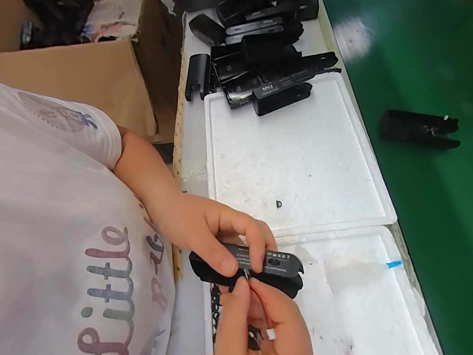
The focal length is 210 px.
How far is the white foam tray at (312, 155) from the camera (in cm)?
33.6
